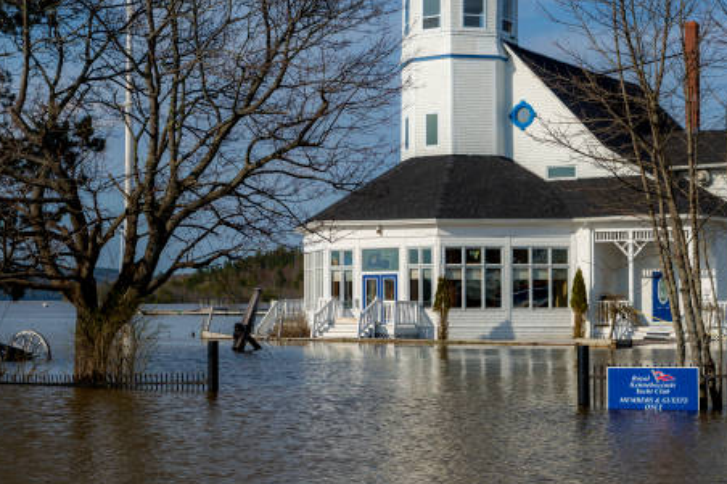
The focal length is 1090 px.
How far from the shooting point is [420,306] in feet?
127

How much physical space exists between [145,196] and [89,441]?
693cm

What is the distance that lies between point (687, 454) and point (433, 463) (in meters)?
3.01

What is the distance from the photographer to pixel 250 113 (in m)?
19.5

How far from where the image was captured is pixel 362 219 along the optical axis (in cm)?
3924

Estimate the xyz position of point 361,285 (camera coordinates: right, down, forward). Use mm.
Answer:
(-83, 1581, 39813)

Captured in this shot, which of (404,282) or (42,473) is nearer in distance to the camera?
(42,473)

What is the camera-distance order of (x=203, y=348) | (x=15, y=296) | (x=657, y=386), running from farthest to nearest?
(x=203, y=348)
(x=15, y=296)
(x=657, y=386)

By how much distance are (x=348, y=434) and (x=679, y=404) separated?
213 inches

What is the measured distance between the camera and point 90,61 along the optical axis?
20.1 metres

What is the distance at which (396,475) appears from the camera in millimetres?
11508

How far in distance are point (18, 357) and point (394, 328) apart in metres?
15.1

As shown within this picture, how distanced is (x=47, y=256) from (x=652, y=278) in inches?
986

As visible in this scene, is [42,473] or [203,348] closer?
[42,473]

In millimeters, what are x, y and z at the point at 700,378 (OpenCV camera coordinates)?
(5213, 2117, 16739)

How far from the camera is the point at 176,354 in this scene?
34.0m

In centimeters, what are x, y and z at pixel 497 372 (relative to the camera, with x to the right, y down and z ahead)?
(307, 297, 2486)

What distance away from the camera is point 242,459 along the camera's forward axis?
1258 centimetres

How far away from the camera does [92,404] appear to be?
17953mm

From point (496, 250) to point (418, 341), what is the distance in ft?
16.4

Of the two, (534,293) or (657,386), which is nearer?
(657,386)

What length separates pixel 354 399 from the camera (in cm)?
1906

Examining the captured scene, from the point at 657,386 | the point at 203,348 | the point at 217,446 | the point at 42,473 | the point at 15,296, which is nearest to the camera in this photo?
the point at 42,473
